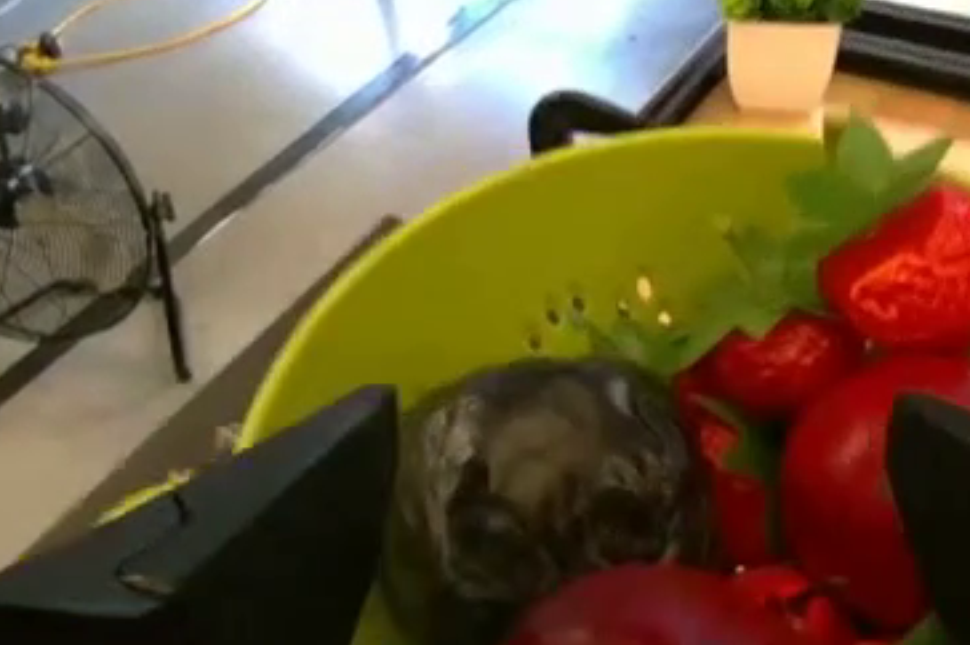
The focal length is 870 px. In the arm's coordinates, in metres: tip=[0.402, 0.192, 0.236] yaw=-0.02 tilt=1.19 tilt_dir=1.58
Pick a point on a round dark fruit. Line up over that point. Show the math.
Round dark fruit: pixel (539, 483)
Going straight down, the gripper lands at: (639, 503)
Gap right in the image: about -0.014 m
Gap up in the image: about 0.002 m
Image right, in the arm's axes = (cos(yaw), sin(yaw)) = (cos(-0.02), sin(-0.02)) = (1.000, -0.020)
Image up, in the arm's axes = (-sin(yaw), cos(yaw)) = (0.020, 1.000)
Move = gap right * image right + gap up * image up = -0.014 * (1.000, -0.020) + 0.002 * (0.020, 1.000) = (-0.014, 0.002) m
New position = tip + move = (0.402, 0.192) + (-0.014, 0.002) = (0.388, 0.194) m
Distance to move = sqrt((-0.014)^2 + 0.002^2) = 0.014 m
Lined up already (within 0.02 m)? 0.014 < 0.02, so yes
